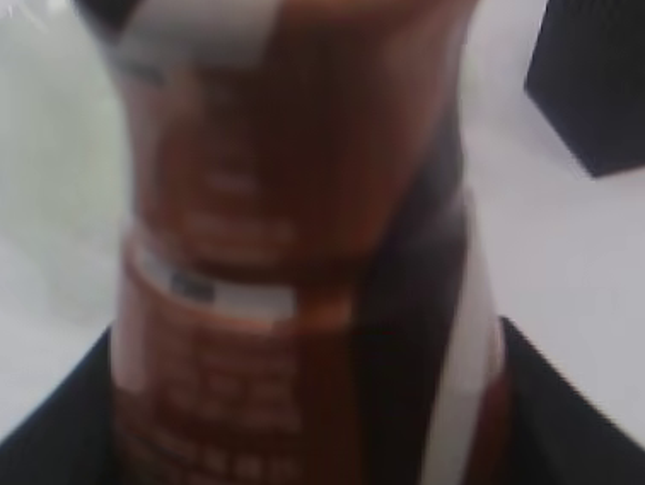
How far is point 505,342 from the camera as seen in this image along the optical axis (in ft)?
0.358

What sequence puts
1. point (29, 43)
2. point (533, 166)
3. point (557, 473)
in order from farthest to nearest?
point (533, 166), point (29, 43), point (557, 473)

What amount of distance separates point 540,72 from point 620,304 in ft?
0.436

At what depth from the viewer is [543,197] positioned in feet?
1.294

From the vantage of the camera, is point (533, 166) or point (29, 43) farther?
point (533, 166)

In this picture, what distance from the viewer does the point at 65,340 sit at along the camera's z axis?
335 millimetres

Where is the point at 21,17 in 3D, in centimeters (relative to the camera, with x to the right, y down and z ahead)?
(-13.9, -10.3, 37.7)

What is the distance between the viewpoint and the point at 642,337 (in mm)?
348

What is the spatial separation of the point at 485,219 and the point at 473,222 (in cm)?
2.2

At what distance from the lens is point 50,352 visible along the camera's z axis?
0.331 m

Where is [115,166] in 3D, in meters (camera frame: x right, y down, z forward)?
(-0.097, -0.035, 0.389)

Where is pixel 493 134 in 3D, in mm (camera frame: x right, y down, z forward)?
(86, -54, 420)

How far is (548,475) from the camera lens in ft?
0.279

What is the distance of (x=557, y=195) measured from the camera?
1.298 ft

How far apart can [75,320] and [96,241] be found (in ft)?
0.116

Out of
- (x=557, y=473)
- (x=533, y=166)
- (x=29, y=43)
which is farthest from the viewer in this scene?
(x=533, y=166)

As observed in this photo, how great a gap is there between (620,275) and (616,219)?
0.107ft

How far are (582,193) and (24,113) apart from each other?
25.7 centimetres

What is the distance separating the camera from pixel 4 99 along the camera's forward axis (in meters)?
0.357

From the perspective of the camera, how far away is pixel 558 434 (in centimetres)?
8.9

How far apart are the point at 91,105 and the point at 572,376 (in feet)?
0.814

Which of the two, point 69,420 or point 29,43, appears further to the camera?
point 29,43
